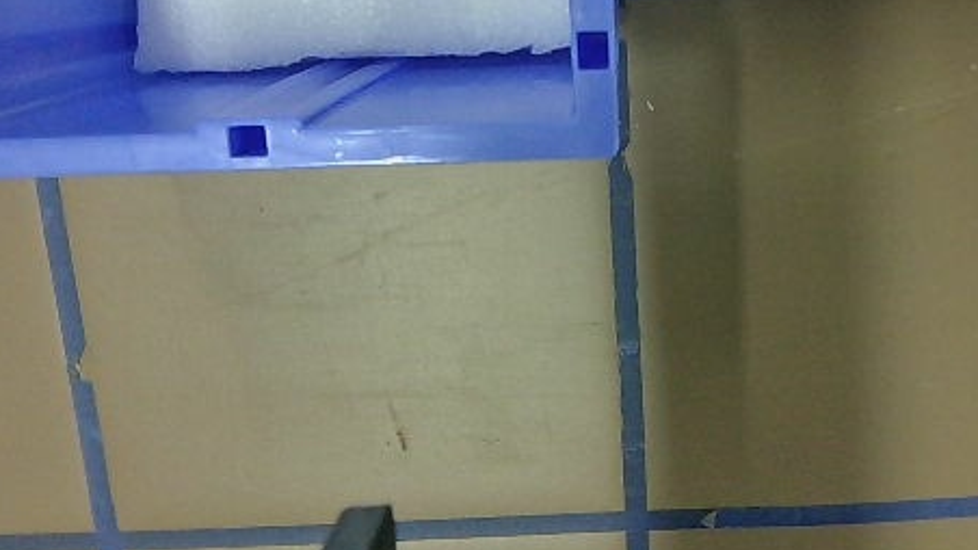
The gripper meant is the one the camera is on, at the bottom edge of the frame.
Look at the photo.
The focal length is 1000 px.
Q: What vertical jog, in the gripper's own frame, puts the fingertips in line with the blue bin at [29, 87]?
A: You'd move 2.5 in up.
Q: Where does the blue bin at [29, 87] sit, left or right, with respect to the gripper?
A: I'd say left.
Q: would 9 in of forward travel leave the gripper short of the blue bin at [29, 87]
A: No
